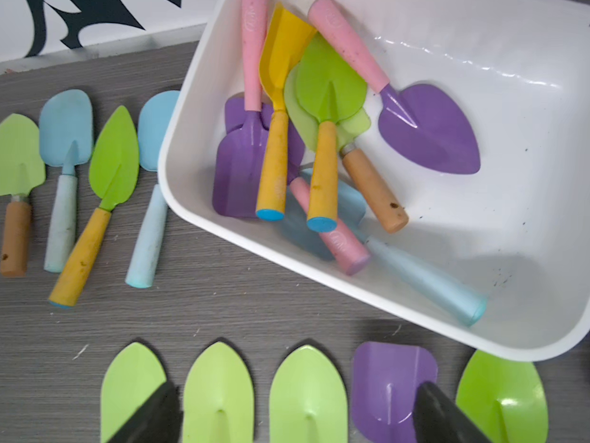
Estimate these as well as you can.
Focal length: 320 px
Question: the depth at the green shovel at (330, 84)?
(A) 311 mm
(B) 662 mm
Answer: A

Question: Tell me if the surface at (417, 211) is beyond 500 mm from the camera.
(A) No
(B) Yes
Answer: A

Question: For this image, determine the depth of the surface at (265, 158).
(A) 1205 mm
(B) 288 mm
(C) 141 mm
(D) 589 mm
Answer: B

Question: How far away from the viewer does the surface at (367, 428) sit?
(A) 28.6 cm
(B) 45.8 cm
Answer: A

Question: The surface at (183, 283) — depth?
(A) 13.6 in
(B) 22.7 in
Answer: A

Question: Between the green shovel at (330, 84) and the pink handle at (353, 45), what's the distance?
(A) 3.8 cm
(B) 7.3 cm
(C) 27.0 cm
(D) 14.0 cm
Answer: A

